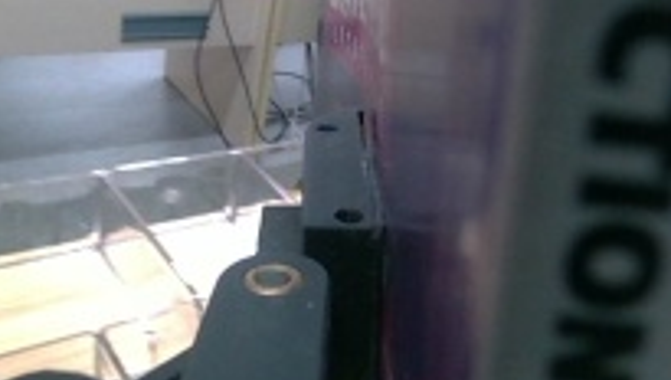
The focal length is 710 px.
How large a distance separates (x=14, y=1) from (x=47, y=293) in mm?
1125

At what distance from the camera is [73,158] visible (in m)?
1.755

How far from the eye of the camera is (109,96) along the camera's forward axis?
81.56 inches

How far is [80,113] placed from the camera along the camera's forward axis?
1.963 m

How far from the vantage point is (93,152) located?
180.1 centimetres

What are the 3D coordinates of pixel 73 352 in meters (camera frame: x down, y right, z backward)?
(0.098, -0.160, -0.438)

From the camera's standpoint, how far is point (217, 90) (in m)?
1.924

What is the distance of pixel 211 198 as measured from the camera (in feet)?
1.316

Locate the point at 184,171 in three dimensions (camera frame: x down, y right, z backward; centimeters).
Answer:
(-1.0, -8.1, -38.1)

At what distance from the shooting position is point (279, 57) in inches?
77.32

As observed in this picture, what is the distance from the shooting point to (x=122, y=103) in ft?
6.764

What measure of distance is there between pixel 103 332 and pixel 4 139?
1504 millimetres

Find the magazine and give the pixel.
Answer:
[544,129]
